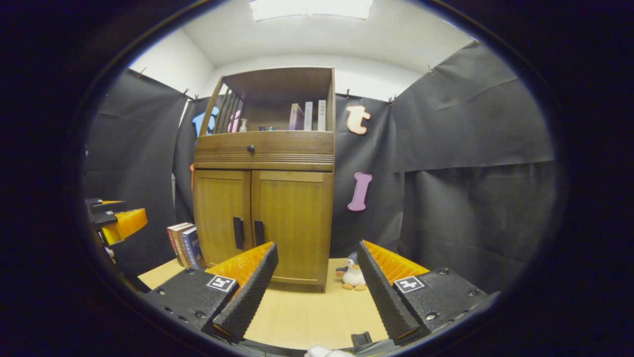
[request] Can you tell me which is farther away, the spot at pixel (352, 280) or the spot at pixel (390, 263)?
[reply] spot at pixel (352, 280)
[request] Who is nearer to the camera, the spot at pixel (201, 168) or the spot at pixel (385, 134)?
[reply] spot at pixel (201, 168)
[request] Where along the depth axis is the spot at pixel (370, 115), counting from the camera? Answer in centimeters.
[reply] 111.5
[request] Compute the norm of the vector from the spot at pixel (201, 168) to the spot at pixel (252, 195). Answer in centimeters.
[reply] 25.8
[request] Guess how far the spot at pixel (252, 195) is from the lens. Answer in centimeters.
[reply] 50.9
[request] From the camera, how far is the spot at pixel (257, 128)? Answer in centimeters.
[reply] 86.8
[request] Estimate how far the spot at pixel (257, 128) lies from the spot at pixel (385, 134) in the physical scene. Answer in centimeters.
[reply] 94.7
